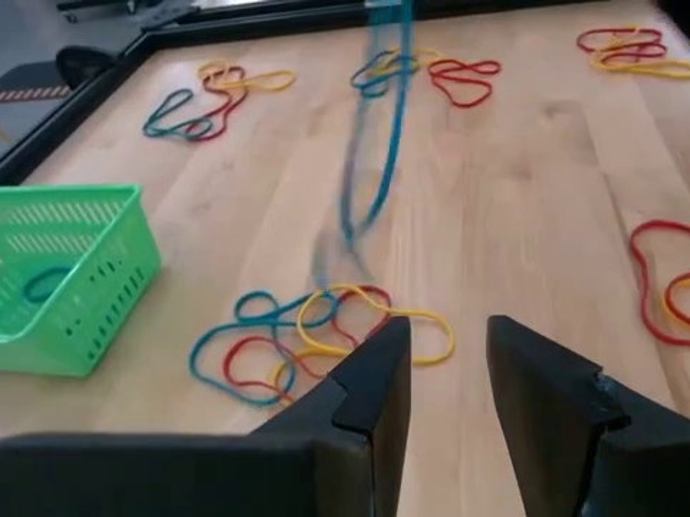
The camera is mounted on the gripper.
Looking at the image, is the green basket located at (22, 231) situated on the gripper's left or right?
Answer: left
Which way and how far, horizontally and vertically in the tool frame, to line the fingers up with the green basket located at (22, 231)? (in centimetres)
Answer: 27.5 centimetres to the left, 3.3 centimetres down
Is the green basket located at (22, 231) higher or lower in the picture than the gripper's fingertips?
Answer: higher
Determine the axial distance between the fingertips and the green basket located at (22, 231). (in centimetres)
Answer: 20.9 centimetres
